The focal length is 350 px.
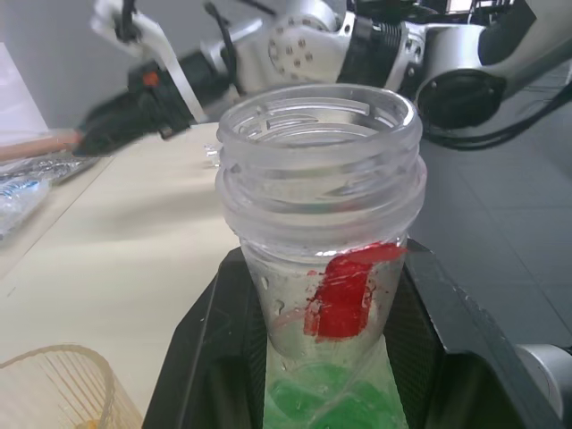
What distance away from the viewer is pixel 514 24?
0.243 meters

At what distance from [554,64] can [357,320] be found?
0.925ft

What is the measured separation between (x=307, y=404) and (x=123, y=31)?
280mm

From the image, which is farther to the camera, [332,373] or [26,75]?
[26,75]

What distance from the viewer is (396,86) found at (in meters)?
0.287

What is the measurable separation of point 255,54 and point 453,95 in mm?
160

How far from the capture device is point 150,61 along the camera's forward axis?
283 millimetres

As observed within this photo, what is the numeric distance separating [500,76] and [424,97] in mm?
54

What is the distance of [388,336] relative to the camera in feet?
0.241

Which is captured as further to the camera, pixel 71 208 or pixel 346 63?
pixel 71 208

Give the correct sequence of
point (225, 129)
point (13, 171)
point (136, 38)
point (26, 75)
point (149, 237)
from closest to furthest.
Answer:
point (225, 129), point (136, 38), point (149, 237), point (13, 171), point (26, 75)

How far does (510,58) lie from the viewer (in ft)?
0.816

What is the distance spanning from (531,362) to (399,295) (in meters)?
0.330

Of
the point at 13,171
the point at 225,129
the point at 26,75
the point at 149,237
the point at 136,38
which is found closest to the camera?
the point at 225,129

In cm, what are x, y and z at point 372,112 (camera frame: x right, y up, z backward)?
(1.7, 2.0, -7.0)

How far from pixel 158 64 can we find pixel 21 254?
244 mm

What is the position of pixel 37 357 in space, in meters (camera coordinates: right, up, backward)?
(-0.100, -0.058, -0.139)

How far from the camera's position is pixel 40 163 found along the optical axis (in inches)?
18.67

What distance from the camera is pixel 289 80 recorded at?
0.943 ft

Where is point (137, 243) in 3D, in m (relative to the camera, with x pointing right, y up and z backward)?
(-0.149, -0.030, -0.353)

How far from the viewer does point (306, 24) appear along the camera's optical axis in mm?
267

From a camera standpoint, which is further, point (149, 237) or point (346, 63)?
point (149, 237)

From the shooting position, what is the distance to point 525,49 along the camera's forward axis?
0.243 meters
